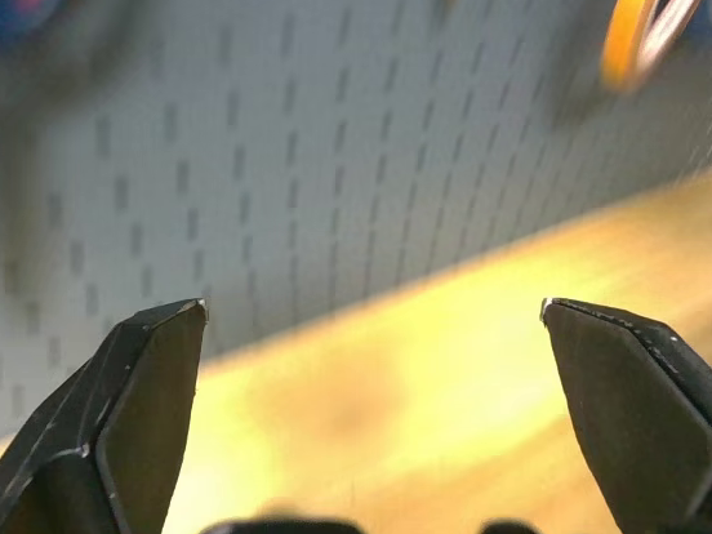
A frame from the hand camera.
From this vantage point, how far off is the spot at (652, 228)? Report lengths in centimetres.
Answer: Approx. 39.6 centimetres
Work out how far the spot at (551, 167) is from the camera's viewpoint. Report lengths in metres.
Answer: Approx. 0.332 metres
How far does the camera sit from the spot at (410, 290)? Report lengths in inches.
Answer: Approx. 13.1 inches
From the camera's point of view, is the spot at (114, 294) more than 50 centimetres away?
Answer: No
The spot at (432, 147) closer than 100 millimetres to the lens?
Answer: No
